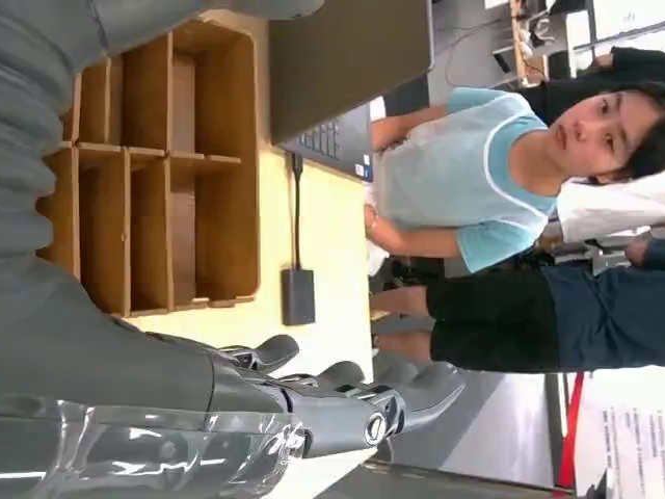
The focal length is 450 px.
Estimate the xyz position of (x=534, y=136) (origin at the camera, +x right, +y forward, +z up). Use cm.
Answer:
(44.2, 96.0, 24.6)

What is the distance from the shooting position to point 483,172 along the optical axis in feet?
3.349

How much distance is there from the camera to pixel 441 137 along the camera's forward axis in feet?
3.604

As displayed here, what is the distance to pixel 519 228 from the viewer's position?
1019mm

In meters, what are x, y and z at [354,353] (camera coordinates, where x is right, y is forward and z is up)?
(0.035, 0.685, -0.160)

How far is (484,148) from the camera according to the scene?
3.346 ft

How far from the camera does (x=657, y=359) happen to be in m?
1.356

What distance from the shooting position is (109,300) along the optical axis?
301 mm

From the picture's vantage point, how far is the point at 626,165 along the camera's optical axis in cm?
82.8

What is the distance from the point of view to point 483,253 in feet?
3.445

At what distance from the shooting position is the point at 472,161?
3.386ft

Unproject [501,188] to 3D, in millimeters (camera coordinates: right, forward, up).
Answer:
(387, 1009, 139)
